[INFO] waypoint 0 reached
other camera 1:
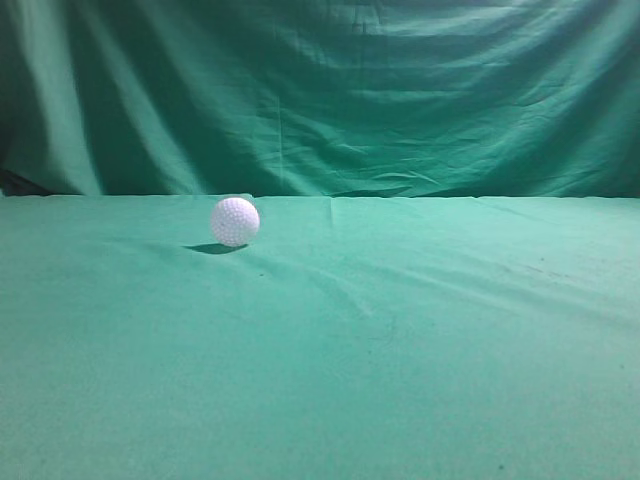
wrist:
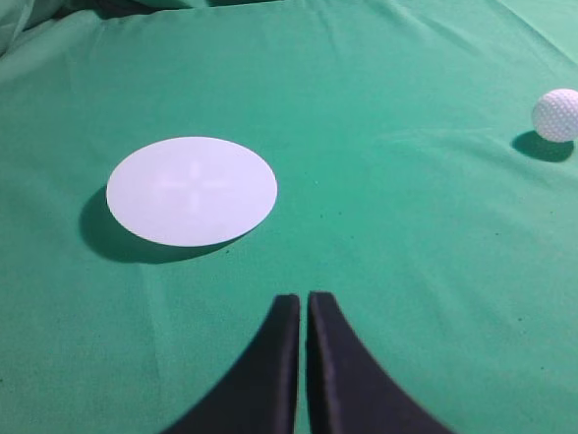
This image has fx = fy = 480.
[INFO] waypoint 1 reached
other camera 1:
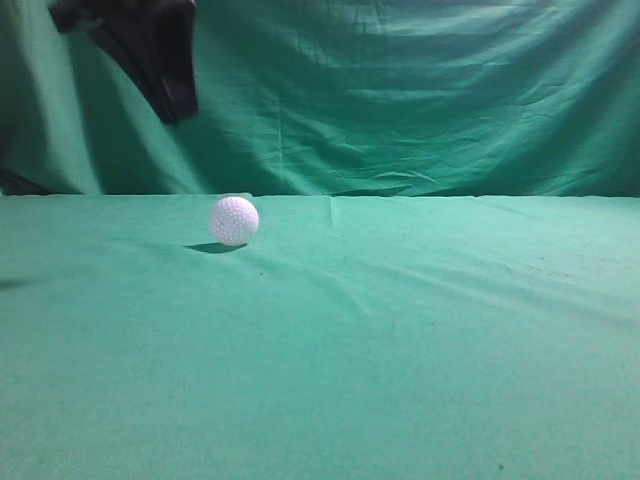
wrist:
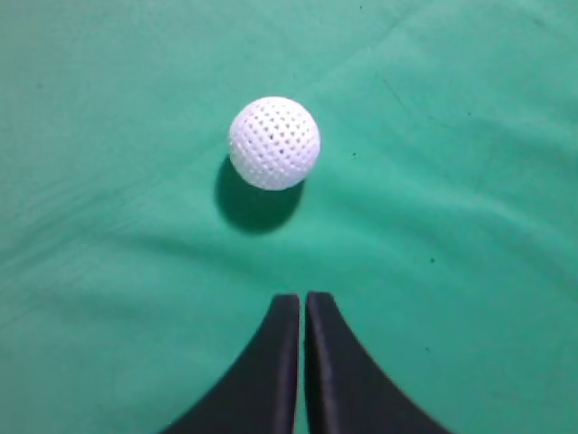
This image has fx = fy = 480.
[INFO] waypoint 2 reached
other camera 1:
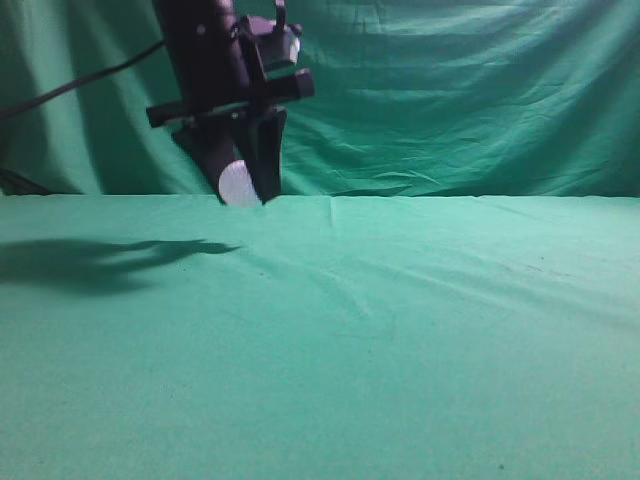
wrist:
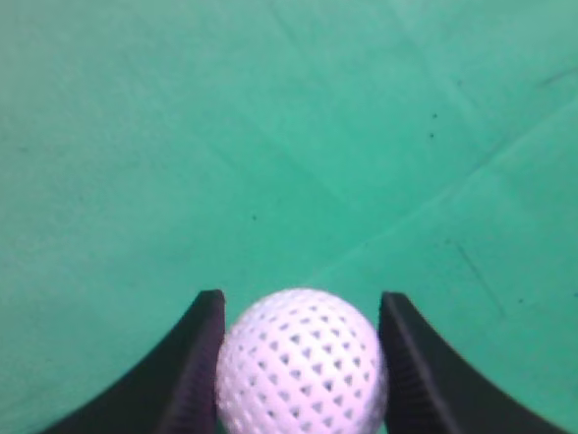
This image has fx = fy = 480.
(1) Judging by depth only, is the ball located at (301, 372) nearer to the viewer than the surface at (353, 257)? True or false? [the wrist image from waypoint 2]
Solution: True
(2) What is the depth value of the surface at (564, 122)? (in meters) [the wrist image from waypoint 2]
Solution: About 0.160 meters
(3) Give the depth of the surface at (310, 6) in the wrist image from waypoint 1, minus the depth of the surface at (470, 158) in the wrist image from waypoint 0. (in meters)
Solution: -0.126 meters
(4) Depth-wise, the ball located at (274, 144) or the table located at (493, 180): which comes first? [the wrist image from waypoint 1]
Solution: The ball
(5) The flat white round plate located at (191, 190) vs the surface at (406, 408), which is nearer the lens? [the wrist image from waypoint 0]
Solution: The surface at (406, 408)
